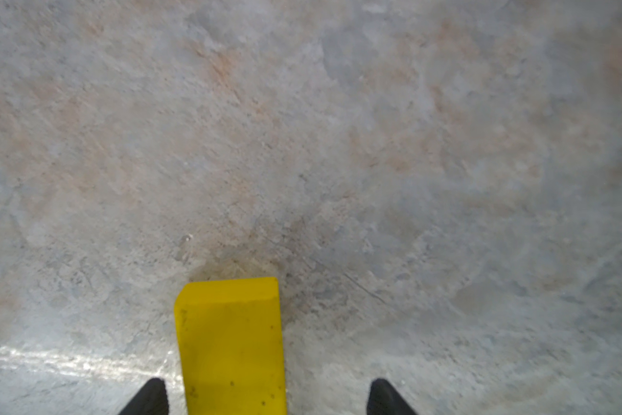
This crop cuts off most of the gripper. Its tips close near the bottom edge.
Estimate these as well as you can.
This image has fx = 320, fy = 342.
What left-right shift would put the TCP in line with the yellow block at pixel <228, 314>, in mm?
Left 13 millimeters
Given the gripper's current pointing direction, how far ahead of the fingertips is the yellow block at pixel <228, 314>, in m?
About 0.007 meters
